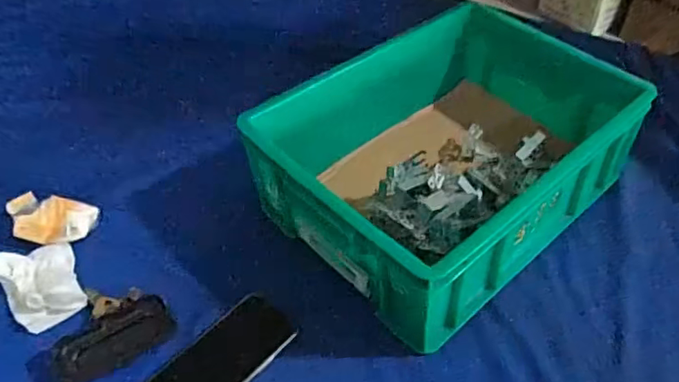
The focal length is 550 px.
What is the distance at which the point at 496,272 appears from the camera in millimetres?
586

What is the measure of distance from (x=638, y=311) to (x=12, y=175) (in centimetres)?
80.2

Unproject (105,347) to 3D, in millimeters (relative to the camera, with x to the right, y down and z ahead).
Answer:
(-230, 157, 582)

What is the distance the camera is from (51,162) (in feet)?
2.73

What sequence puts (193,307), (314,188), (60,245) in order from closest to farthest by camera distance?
(314,188) < (193,307) < (60,245)

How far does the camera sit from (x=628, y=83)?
63.8cm

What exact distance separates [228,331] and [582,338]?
378 mm

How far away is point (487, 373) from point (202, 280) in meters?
0.33

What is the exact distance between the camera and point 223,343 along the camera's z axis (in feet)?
1.91

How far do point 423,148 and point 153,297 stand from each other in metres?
0.40

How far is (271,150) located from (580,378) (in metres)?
0.40

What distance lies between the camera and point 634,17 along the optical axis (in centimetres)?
216.9

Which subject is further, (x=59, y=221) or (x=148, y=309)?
(x=59, y=221)

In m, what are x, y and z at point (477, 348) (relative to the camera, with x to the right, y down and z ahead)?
(0.147, 0.167, 0.564)

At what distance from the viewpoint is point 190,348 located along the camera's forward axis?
0.58m

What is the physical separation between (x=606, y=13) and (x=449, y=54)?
5.939ft

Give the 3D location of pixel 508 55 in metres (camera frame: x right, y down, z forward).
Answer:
(0.245, -0.195, 0.776)

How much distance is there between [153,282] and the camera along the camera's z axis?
0.64m

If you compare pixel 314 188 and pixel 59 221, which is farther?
pixel 59 221

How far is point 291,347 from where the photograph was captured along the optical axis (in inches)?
22.83

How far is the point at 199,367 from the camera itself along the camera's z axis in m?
0.57

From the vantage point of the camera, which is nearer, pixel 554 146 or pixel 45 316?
pixel 45 316

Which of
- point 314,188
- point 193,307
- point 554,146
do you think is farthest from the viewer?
point 554,146
